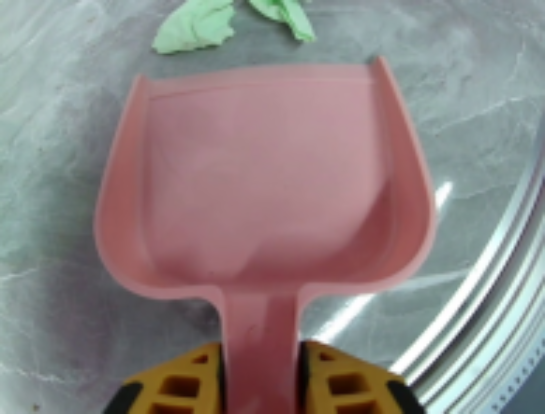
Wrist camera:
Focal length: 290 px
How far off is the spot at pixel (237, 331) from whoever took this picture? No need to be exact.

0.07 m

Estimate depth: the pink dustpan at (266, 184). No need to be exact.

0.14 m

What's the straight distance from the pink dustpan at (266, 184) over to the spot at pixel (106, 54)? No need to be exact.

0.15 m

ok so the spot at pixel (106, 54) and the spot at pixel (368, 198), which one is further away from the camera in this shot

The spot at pixel (106, 54)

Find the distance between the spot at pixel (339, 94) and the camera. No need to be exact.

0.14 m

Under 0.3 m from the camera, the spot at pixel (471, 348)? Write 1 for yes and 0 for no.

1

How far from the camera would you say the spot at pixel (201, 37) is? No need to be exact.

0.15 m

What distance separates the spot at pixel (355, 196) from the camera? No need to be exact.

0.13 m

